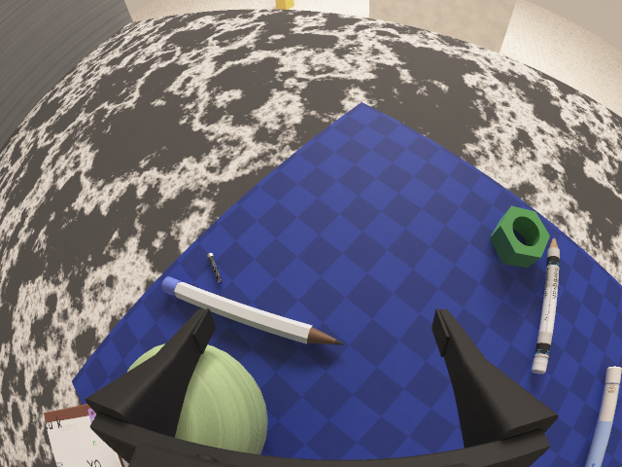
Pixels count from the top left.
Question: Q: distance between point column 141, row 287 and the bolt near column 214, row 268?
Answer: My estimate is 2.3 in.

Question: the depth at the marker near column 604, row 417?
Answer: 3.3 in or so.

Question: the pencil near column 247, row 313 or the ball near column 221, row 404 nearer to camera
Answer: The ball, it seems.

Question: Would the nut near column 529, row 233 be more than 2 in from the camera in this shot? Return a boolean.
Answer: true

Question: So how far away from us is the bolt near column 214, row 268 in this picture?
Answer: I'd estimate 6.6 in.

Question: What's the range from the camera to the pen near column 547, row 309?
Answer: Its depth is about 4.9 in.

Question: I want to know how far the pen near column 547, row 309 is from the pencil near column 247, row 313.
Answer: About 6.7 in apart.

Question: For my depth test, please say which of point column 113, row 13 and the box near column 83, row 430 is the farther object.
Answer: point column 113, row 13

